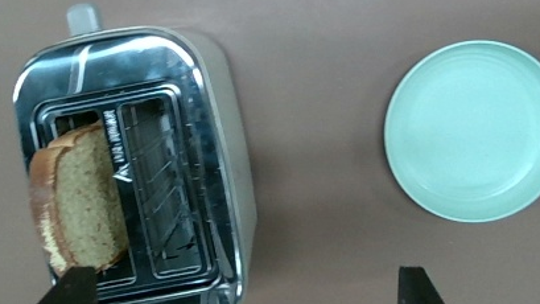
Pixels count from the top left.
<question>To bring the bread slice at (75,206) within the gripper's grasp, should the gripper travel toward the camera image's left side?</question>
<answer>yes</answer>
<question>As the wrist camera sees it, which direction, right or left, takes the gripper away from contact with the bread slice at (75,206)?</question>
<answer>right</answer>
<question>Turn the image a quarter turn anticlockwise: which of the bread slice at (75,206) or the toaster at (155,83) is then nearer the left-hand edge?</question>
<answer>the toaster</answer>
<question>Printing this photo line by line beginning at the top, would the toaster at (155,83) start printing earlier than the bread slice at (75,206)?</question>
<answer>yes</answer>
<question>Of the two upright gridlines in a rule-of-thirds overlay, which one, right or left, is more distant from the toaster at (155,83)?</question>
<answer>right</answer>
